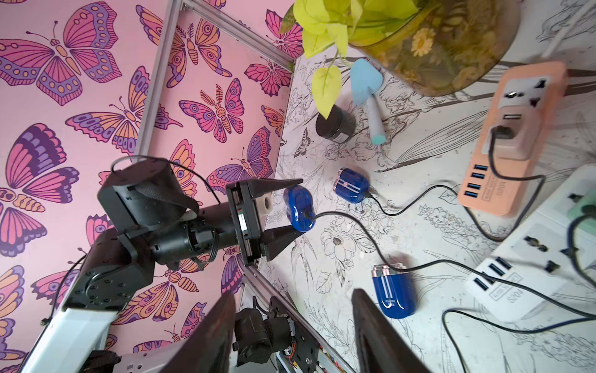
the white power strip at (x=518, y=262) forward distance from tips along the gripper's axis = 3.8 inches
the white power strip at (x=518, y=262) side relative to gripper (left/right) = right
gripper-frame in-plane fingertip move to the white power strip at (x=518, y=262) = right by 9.0 inches and down by 2.9 inches
